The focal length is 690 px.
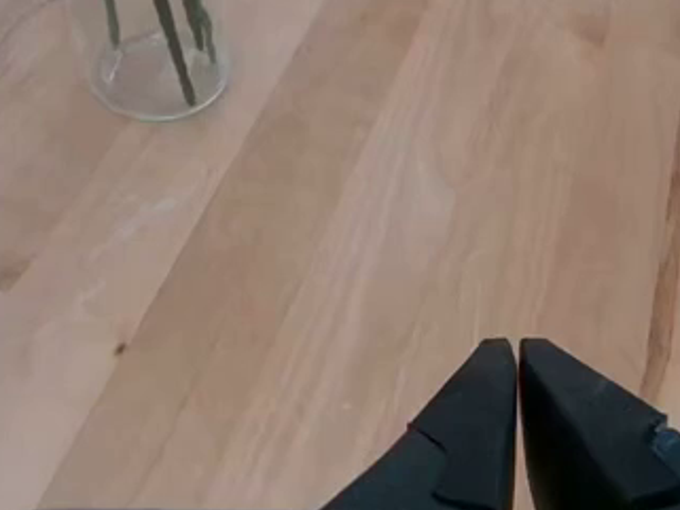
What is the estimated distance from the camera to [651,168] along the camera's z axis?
0.312m

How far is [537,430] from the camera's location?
0.088 m

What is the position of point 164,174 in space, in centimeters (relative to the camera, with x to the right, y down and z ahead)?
(-7.0, -3.3, 29.5)

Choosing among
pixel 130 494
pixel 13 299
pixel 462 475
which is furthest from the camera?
pixel 13 299

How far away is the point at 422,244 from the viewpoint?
28.5 centimetres

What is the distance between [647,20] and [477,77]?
0.384 feet

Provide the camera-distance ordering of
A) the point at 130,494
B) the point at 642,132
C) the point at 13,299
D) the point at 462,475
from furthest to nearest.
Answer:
the point at 642,132 → the point at 13,299 → the point at 130,494 → the point at 462,475

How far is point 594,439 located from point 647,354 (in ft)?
0.725

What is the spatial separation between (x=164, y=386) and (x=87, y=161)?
103 mm

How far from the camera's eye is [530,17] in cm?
35.6

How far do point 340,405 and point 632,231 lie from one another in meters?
0.152

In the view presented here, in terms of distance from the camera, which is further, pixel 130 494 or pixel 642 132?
pixel 642 132

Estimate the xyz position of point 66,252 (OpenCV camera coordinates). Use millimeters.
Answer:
(-101, -1, 276)

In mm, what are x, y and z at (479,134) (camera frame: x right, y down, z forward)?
(65, -56, 315)

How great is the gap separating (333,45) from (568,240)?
0.147 m

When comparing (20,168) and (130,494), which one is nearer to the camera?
(130,494)

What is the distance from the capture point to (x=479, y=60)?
0.338m

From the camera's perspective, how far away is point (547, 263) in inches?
11.15

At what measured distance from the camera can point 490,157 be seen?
30.9 cm

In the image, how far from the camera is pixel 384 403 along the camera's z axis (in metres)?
0.252

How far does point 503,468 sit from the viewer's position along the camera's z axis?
6.7 cm

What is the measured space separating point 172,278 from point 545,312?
147 millimetres
